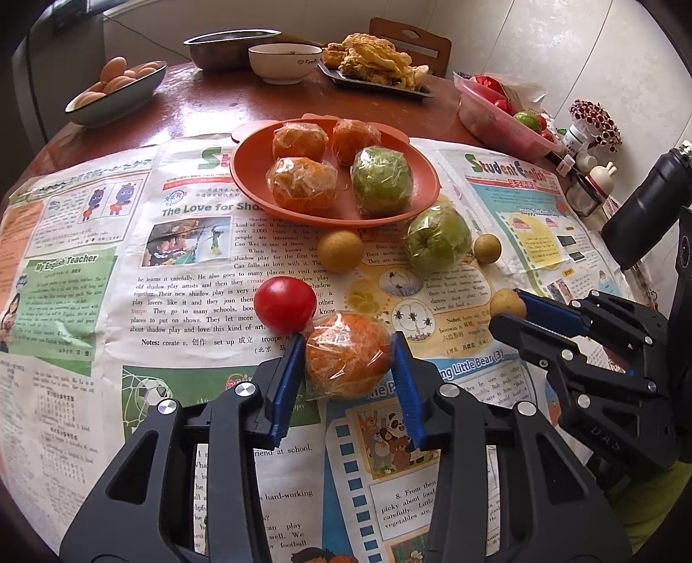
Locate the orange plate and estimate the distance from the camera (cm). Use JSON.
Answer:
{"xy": [247, 173], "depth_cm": 16.5}

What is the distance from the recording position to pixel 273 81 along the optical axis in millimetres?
314

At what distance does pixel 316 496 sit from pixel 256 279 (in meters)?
0.120

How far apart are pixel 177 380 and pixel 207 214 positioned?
0.109 meters

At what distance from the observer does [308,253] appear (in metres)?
0.163

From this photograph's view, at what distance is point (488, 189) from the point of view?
0.856 ft

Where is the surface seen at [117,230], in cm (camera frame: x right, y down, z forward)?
(-16.7, -3.4, 14.0)

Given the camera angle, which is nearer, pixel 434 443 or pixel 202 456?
pixel 434 443

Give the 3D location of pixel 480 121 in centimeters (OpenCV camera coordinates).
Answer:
(20.4, -23.7, 31.8)

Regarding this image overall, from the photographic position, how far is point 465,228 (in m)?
0.155

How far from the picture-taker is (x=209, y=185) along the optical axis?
175 millimetres

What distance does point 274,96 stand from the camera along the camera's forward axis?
29.2 centimetres

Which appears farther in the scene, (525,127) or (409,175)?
(525,127)

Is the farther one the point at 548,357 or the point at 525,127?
the point at 525,127

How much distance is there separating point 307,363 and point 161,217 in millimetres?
147

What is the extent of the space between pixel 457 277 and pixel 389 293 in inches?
2.26

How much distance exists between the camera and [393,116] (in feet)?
1.040

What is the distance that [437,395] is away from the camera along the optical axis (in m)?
0.077
